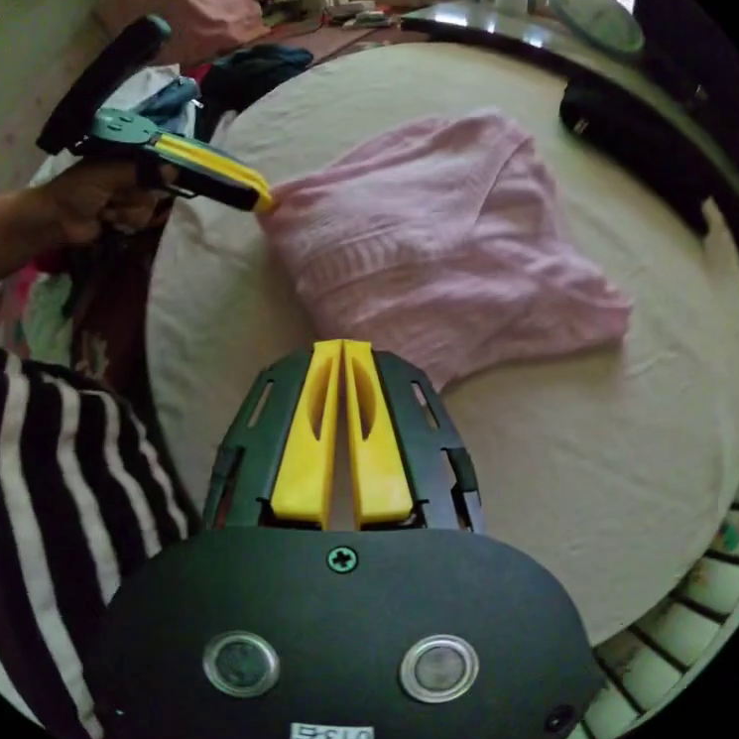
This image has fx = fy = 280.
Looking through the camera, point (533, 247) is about 23.1cm away.
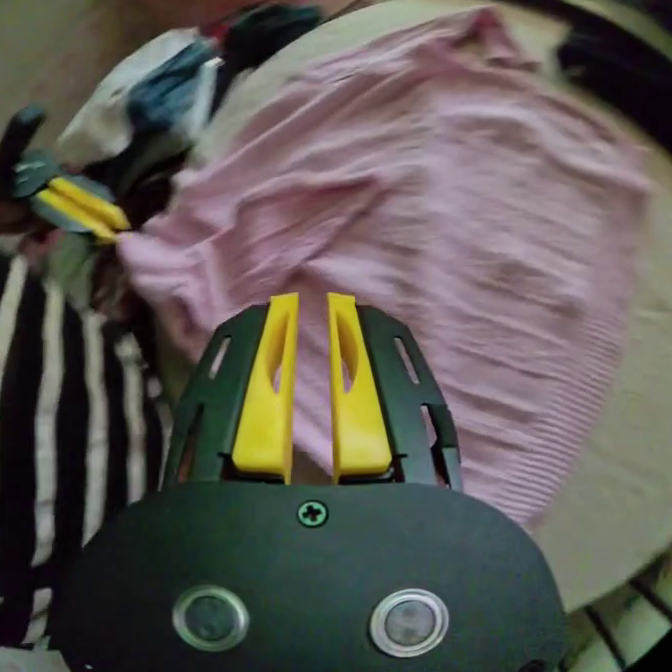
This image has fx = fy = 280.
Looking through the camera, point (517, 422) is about 17.0cm away.
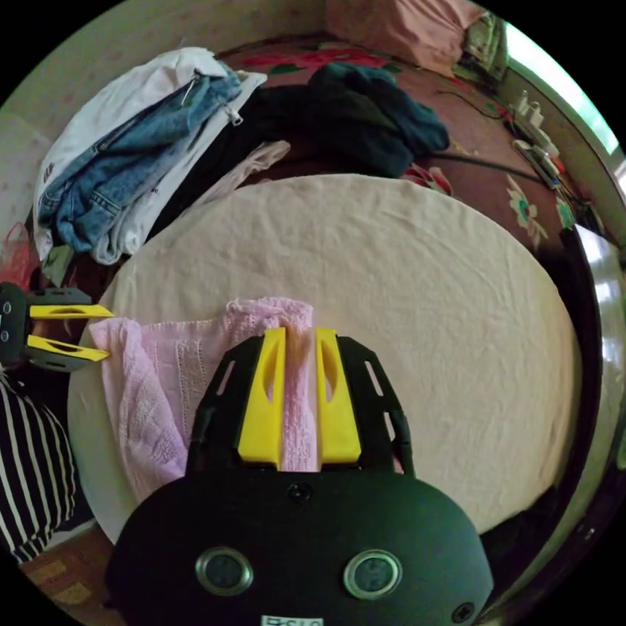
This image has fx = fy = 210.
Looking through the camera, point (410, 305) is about 17.1cm away.
